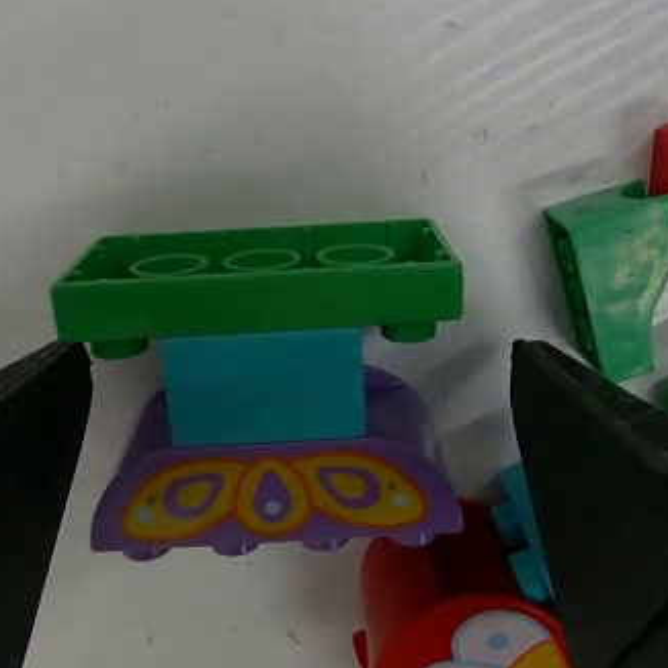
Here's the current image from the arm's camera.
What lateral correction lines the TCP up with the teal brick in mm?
4 millimetres to the left
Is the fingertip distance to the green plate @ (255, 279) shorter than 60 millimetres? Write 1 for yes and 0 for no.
1
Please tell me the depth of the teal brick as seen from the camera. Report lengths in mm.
122 millimetres
